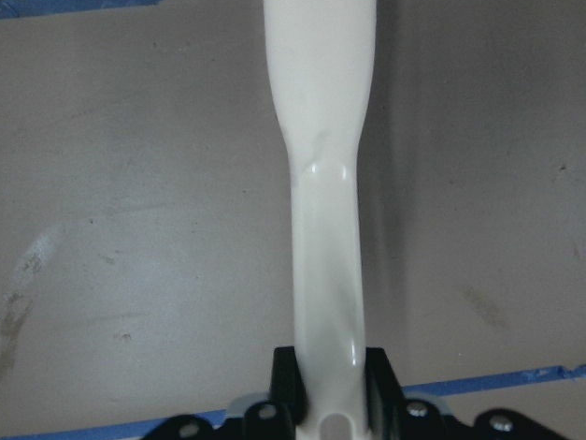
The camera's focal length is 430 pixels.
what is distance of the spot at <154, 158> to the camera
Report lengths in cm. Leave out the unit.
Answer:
23.2
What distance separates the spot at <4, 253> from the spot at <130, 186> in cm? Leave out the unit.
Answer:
7.8
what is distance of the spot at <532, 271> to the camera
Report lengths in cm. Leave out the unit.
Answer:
25.8
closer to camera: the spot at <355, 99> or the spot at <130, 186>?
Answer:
spot at <355, 99>
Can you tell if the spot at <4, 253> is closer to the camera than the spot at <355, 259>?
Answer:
No.
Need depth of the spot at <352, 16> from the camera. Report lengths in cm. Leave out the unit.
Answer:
14.6
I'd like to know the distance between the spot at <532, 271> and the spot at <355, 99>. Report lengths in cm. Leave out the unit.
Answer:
17.9
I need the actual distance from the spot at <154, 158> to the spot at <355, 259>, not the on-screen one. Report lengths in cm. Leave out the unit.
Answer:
13.7
